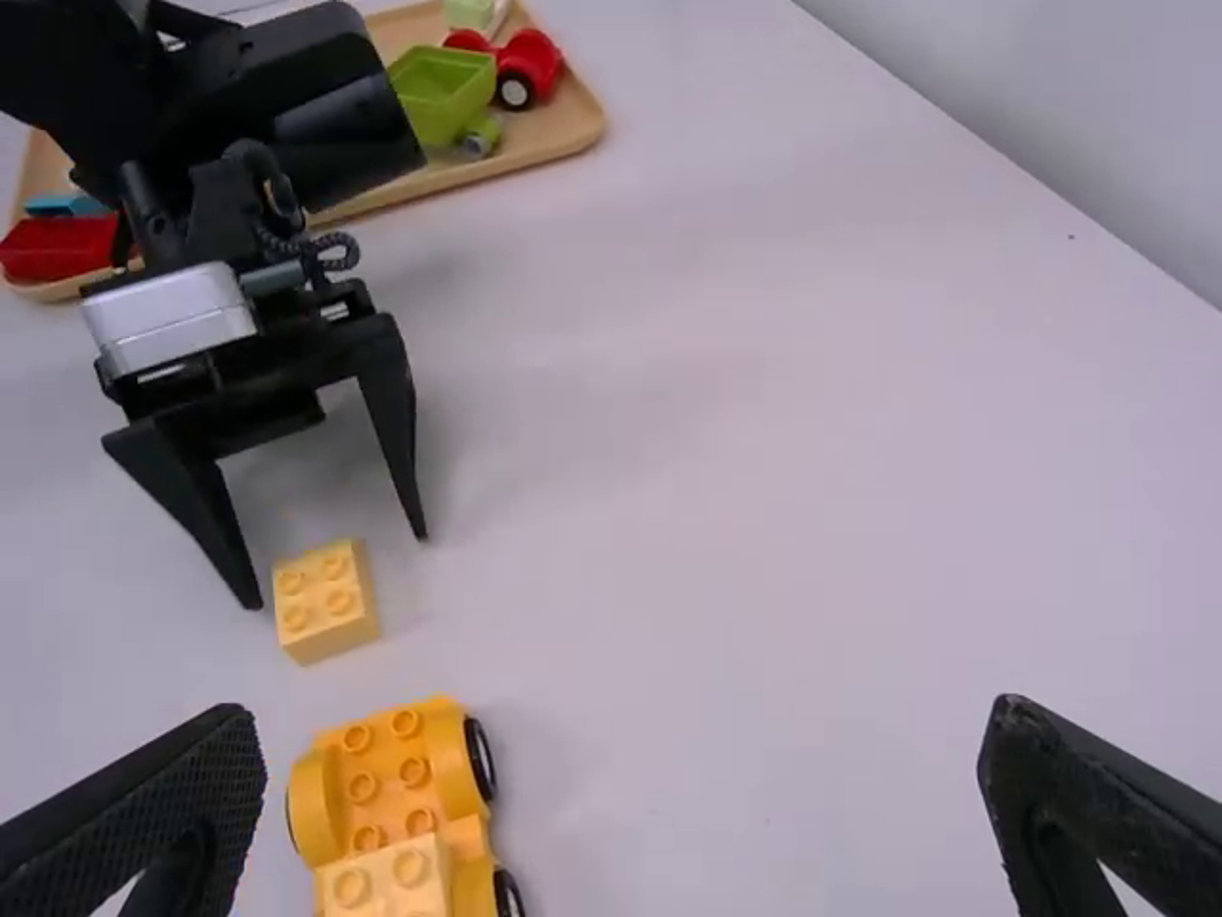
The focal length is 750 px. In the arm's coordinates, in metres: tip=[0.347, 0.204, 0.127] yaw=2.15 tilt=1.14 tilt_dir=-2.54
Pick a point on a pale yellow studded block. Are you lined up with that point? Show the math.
Pale yellow studded block: pixel (319, 587)
Going straight down, the gripper lands: below the image
Offset right in the image ≈ -0.121 m
Offset up in the image ≈ 0.109 m
Image right, in the arm's axes = (cos(yaw), sin(yaw)) = (cos(2.15), sin(2.15)) = (-0.547, 0.837)
Image up, in the arm's axes = (-sin(yaw), cos(yaw)) = (-0.837, -0.547)
Move = offset right * image right + offset up * image up = -0.121 * (-0.547, 0.837) + 0.109 * (-0.837, -0.547) = (-0.025, -0.161) m
Goal = tip + move = (0.347, 0.204) + (-0.025, -0.161) = (0.322, 0.043) m
Length of the move = sqrt((-0.025)^2 + (-0.161)^2) = 0.163 m
Lined up (within 0.02 m)? 0.163 >= 0.02, so no
